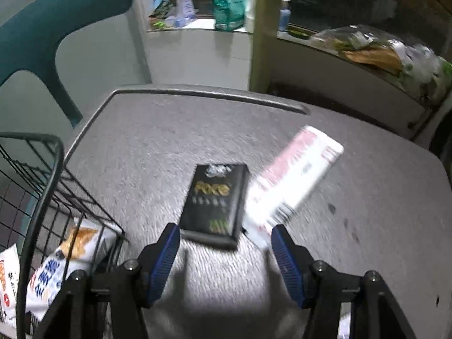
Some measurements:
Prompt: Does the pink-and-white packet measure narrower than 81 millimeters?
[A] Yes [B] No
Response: A

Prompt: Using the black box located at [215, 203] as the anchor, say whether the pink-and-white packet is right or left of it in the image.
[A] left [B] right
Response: B

